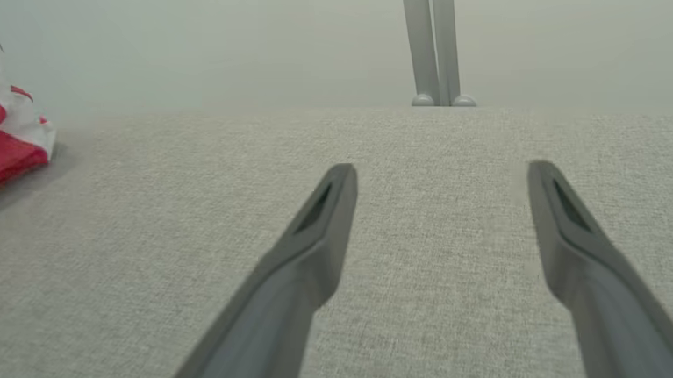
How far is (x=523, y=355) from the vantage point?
0.17m

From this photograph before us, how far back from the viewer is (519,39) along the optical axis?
57.4 centimetres

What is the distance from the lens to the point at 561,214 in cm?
8.1

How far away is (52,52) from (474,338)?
1065mm

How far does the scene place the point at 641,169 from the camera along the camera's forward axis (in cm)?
24.0

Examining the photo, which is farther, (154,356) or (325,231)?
(154,356)

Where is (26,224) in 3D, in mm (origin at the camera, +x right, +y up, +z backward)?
(-213, -23, -348)

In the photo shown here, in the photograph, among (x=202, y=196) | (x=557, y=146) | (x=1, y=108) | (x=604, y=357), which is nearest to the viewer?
(x=604, y=357)

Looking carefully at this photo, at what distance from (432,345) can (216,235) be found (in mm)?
151

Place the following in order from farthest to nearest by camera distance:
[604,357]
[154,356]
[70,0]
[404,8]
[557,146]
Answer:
[70,0]
[404,8]
[557,146]
[154,356]
[604,357]

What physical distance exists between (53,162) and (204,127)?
0.429 ft

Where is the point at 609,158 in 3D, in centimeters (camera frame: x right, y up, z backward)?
(17.9, 1.8, -25.8)

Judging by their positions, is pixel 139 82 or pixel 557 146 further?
pixel 139 82

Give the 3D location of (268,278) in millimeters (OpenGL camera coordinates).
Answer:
(-11, -15, -79)

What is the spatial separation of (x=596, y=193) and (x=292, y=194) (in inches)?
7.49

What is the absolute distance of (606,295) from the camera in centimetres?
6.5

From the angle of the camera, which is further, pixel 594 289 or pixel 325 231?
pixel 325 231

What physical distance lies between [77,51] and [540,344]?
1.03m

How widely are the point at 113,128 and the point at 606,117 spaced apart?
467 millimetres

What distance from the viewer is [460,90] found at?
665 millimetres

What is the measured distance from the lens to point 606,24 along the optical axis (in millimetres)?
512

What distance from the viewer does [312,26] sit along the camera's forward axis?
2.313 ft

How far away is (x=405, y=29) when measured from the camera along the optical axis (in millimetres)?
644
